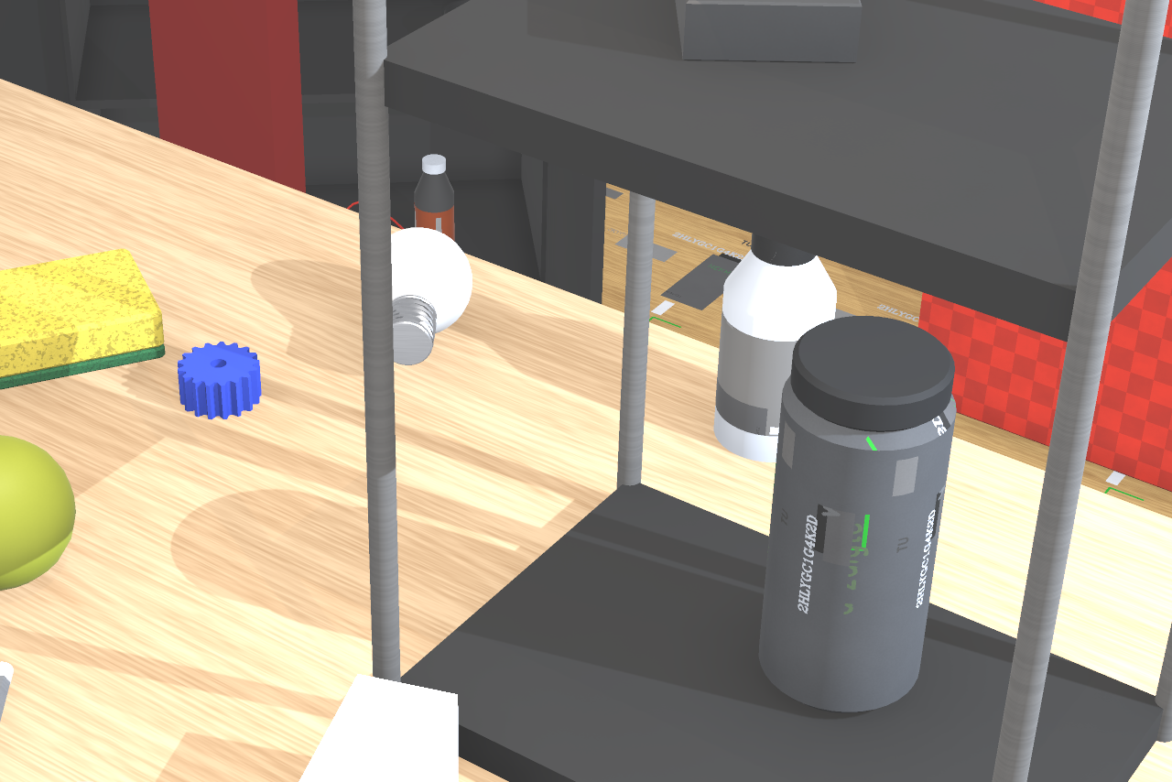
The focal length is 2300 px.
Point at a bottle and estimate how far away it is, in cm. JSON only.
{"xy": [765, 341], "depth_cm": 104.3}
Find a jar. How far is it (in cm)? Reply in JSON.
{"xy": [856, 512], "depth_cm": 84.7}
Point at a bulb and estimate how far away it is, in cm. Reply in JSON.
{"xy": [426, 289], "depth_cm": 112.2}
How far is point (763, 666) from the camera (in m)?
0.92
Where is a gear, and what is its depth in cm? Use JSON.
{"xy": [219, 380], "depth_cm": 108.9}
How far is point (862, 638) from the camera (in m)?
0.88
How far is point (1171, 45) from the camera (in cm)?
78.5
